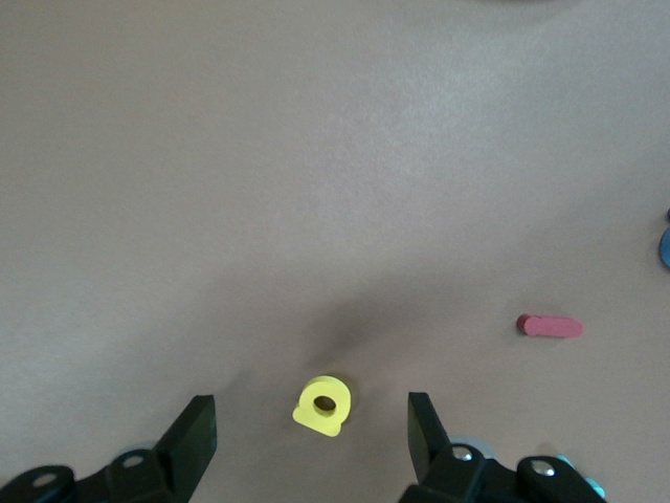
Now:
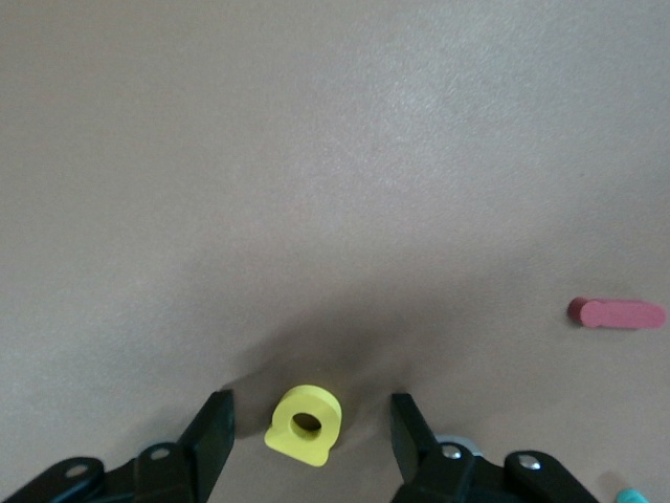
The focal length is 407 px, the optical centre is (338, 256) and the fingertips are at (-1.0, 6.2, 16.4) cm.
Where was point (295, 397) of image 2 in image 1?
[317, 385]
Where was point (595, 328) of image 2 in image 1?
[535, 336]
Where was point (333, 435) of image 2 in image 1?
[344, 413]
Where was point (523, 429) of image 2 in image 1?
[485, 411]
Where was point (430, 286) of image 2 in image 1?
[418, 304]
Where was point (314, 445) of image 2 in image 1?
[330, 421]
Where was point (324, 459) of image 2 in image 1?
[337, 431]
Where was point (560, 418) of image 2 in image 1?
[511, 403]
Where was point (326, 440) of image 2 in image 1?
[339, 417]
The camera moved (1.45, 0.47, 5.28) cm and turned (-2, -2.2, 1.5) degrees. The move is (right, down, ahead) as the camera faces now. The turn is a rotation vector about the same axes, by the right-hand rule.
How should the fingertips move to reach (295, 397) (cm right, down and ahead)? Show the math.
In image 1: (317, 385)
Lens distortion: small
Corrected for the turn = (317, 385) rotated by (2, 2.2, -1.5) degrees = (336, 370)
Shift in x = 336 − 295 = 41 px
Pixels from centre = 336 − 338 = -2 px
Depth = (focal length × move right − pixels from centre × move ahead) ÷ shift = (407 × 1.45 − (-2) × 5.28) ÷ 41 = (590.15 − (-10.56)) ÷ 41 = 600.71 ÷ 41 = 14.7 cm
Right of the camera = (x − centre x) × depth ÷ focal length = (295 − 338) × 14.7 ÷ 407 = -1.6 cm
Down from the camera = (y − centre y) × depth ÷ focal length = (397 − 256) × 14.7 ÷ 407 = 5.1 cm
From the fingertips = (right, down, depth) − fingertips = (-1.6, 5.1, 14.7) − (-1.0, 6.2, 16.4) = (-0.6, -1.1, -1.7) cm
Between the fingers? maybe
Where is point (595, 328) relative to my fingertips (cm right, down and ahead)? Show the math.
In image 1: (535, 336)
Lens distortion: small
Corrected for the turn = (535, 336) rotated by (2, 2.2, -1.5) degrees = (555, 317)
Shift in x = 555 − 595 = -40 px
Pixels from centre = 555 − 338 = 217 px
Depth = (focal length × move right − pixels from centre × move ahead) ÷ shift = (407 × 1.45 − 217 × 5.28) ÷ (-40) = (590.15 − 1145.76) ÷ (-40) = -555.61 ÷ (-40) = 13.9 cm
Right of the camera = (x − centre x) × depth ÷ focal length = (595 − 338) × 13.9 ÷ 407 = 8.8 cm
Down from the camera = (y − centre y) × depth ÷ focal length = (328 − 256) × 13.9 ÷ 407 = 2.5 cm
From the fingertips = (right, down, depth) − fingertips = (8.8, 2.5, 13.9) − (-1.0, 6.2, 16.4) = (9.8, -3.7, -2.5) cm
Between the fingers? no
